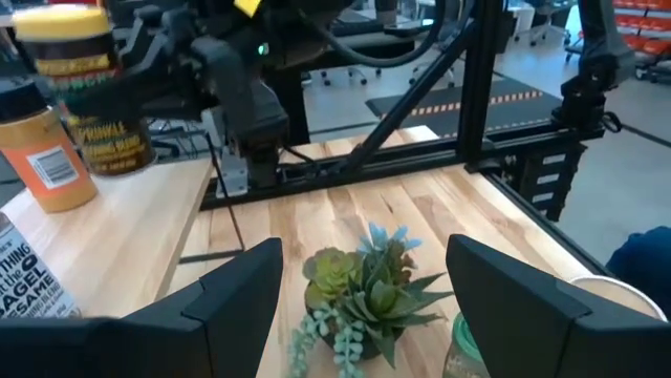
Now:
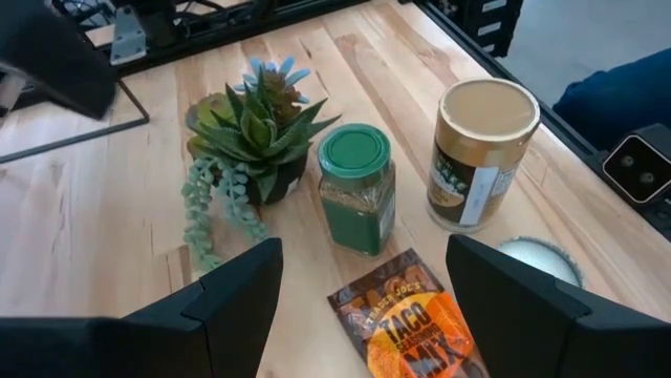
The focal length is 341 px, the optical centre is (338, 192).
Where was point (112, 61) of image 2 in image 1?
[218, 194]
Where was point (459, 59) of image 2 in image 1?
[532, 231]
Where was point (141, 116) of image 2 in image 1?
[238, 246]
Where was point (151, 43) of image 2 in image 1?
[253, 184]
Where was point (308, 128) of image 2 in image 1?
[424, 297]
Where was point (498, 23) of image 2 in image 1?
[550, 193]
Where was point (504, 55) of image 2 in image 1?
[557, 220]
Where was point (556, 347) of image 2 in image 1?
on the gripper
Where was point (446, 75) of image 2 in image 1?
[521, 244]
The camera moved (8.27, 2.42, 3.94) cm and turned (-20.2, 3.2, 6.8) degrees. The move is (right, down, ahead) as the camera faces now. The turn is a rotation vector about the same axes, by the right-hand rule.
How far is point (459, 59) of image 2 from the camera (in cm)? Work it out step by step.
Same point in image 1: (532, 231)
Lens distortion: small
With the camera's turn undone = (532, 231) rotated by (20.2, -3.2, -6.8) degrees = (510, 87)
Shift in x = 510 − 459 = 51 px
Pixels from centre = 510 − 338 = 172 px
Depth = (focal length × move right − pixels from centre × move ahead) ÷ shift = (341 × 8.27 − 172 × 3.94) ÷ 51 = (2820.07 − 677.68) ÷ 51 = 2142.39 ÷ 51 = 42.0 cm
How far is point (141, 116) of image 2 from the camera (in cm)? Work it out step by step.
Same point in image 1: (238, 246)
Lens distortion: small
With the camera's turn undone = (238, 246) rotated by (20.2, -3.2, -6.8) degrees = (217, 138)
Shift in x = 217 − 141 = 76 px
Pixels from centre = 217 − 338 = -121 px
Depth = (focal length × move right − pixels from centre × move ahead) ÷ shift = (341 × 8.27 − (-121) × 3.94) ÷ 76 = (2820.07 − (-476.74)) ÷ 76 = 3296.81 ÷ 76 = 43.4 cm
